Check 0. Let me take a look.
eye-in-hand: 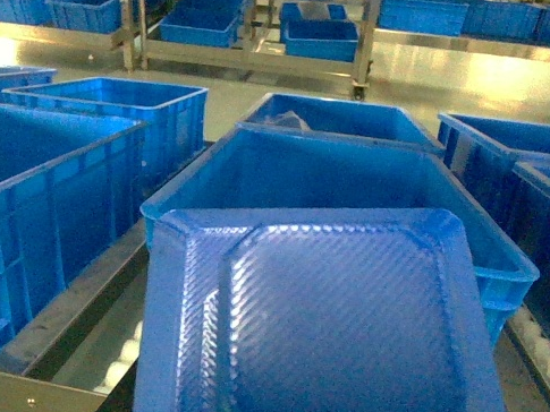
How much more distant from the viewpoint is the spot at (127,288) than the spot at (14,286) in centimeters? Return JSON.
{"result_cm": 14.6}
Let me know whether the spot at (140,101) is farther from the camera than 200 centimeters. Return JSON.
{"result": false}
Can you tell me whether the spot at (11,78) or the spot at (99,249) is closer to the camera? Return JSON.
{"result": "spot at (99,249)"}
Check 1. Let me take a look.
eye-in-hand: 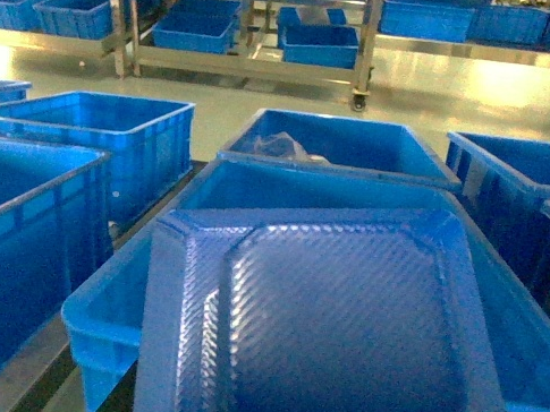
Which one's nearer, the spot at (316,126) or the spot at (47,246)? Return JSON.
{"result": "spot at (47,246)"}
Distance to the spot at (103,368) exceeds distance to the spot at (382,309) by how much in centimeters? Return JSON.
{"result_cm": 19.8}
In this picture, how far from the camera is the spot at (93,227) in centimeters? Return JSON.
{"result_cm": 58.7}
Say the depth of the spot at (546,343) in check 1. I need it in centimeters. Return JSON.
{"result_cm": 30.8}
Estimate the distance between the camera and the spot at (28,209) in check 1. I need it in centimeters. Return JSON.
{"result_cm": 44.1}
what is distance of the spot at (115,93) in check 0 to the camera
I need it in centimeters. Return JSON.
{"result_cm": 124.3}
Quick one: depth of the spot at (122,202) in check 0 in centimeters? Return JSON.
{"result_cm": 67.3}
